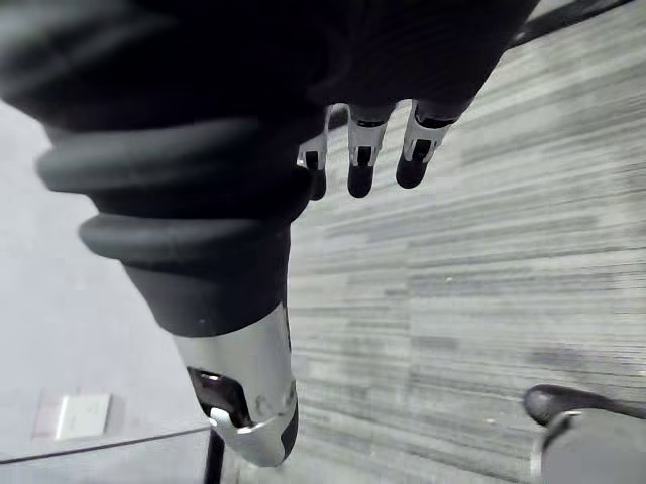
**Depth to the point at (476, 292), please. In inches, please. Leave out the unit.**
23.5

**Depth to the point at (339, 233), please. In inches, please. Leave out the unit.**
33.7

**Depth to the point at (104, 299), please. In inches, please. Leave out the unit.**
28.5

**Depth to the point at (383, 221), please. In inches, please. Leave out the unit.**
30.6

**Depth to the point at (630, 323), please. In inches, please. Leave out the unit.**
17.9

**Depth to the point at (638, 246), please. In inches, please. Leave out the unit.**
18.5

